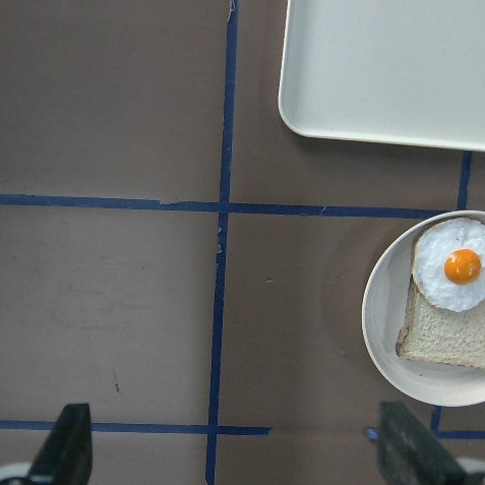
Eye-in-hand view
Check whether the bread sits less than 300 mm away from the jaw tips.
A. Yes
B. No
-> B
